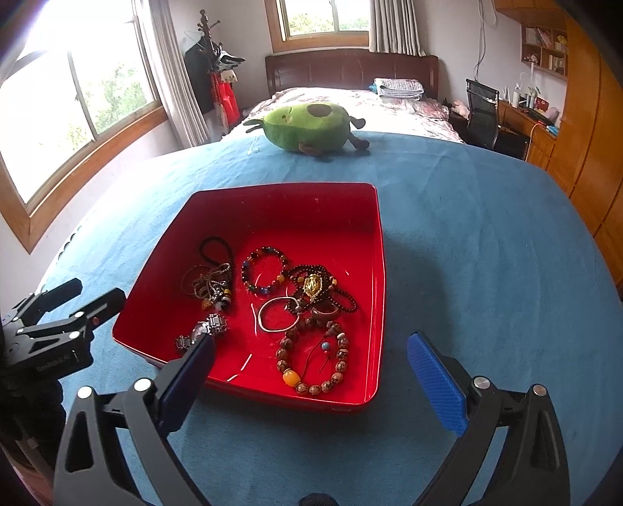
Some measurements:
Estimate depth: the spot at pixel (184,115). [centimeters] 145.2
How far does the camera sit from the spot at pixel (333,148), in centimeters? 43.6
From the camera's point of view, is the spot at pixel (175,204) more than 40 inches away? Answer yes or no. no
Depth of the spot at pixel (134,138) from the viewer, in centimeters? 118.6
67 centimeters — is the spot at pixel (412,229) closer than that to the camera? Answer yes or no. yes
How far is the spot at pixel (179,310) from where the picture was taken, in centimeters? 26.0
